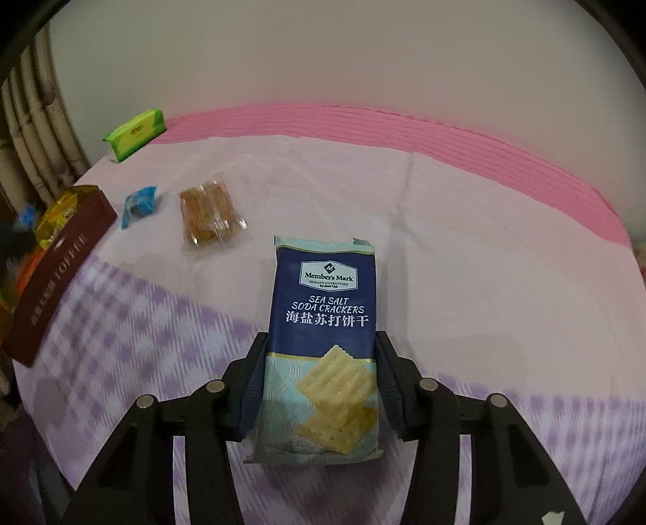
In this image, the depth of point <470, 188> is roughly 9 in.
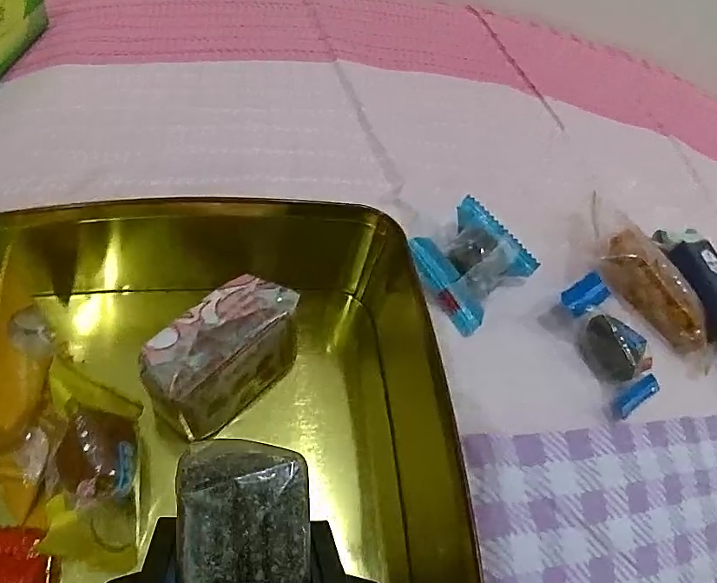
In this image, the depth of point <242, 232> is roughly 7 in.
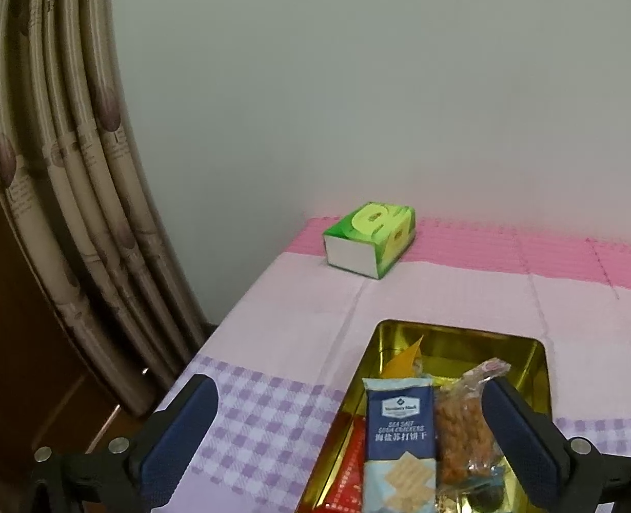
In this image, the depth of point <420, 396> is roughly 8 in.
